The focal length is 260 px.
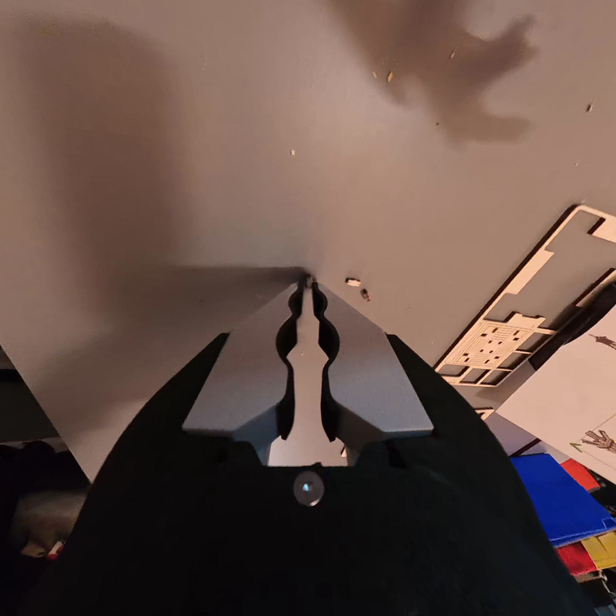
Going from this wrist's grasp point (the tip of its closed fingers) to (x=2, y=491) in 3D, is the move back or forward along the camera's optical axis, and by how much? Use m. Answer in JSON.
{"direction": "forward", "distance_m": 0.493}

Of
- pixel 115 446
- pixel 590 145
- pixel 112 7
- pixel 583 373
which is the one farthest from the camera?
pixel 583 373

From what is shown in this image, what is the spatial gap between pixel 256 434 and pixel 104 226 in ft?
0.391

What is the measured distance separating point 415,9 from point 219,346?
13.6cm

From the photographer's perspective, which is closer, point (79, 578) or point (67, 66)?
point (79, 578)

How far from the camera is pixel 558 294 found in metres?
0.195

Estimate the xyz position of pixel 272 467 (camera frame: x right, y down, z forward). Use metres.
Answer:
(-0.007, 0.033, 0.053)

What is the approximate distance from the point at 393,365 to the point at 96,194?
0.455 feet

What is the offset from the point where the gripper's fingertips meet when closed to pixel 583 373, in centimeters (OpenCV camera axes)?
(22.5, 6.8, 5.8)

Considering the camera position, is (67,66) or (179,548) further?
(67,66)

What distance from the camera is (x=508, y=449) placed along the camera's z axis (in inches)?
15.83

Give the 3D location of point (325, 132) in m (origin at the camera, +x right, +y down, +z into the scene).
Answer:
(0.008, -0.075, 0.110)

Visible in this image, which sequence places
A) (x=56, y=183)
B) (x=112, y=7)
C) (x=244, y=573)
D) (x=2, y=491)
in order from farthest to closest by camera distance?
(x=2, y=491) → (x=56, y=183) → (x=112, y=7) → (x=244, y=573)

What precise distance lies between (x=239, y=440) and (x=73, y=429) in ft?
0.772

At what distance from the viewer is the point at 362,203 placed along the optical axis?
0.131 m

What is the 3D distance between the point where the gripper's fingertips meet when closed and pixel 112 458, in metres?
0.115

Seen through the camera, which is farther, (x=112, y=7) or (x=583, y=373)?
(x=583, y=373)

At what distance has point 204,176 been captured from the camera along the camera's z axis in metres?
0.113

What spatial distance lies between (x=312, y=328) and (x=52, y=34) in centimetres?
16.4

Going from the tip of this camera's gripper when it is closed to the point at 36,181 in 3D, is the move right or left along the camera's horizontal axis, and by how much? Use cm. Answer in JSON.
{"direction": "left", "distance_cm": 11.0}

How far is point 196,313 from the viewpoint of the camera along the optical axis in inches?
6.19

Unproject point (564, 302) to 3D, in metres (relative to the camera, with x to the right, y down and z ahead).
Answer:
(0.200, -0.004, 0.201)

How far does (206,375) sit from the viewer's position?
0.078 metres

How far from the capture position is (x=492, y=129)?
0.388 ft

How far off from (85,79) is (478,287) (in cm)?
22.5

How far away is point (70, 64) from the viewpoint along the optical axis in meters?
0.087

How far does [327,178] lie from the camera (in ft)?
0.398
